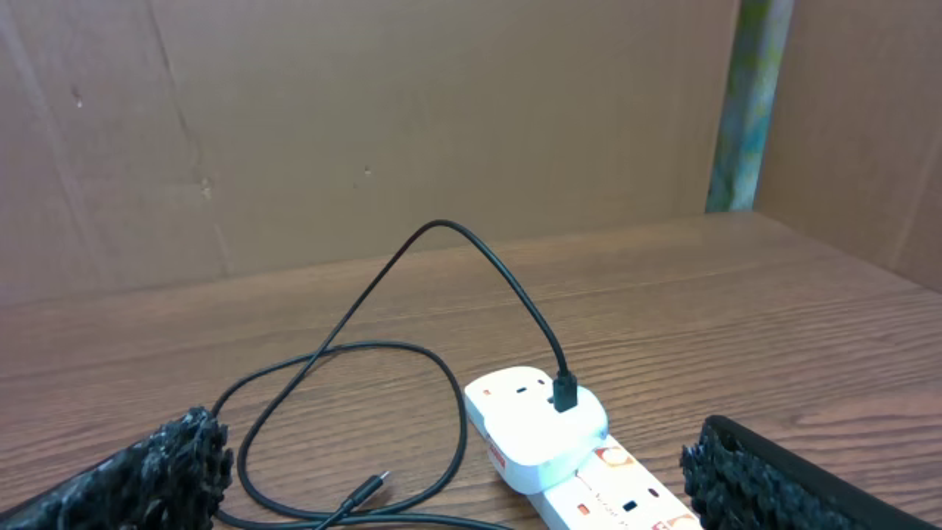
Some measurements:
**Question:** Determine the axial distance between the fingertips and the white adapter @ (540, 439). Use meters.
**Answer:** Something like 0.124 meters.

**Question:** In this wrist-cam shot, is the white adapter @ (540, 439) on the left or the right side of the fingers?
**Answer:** Pretty sure it's right.

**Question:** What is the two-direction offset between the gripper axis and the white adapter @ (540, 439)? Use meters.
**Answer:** Go 0.039 meters right and 0.123 meters down.

